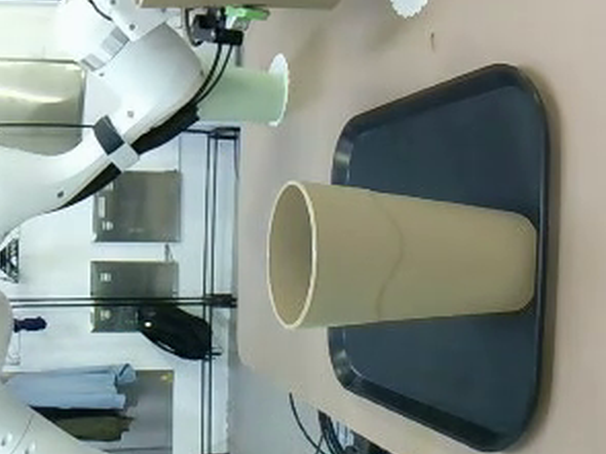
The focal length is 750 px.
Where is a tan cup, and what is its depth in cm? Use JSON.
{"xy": [358, 255], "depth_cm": 39.8}
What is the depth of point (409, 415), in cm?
59.8
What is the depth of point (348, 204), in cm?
40.6
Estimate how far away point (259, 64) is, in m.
1.02
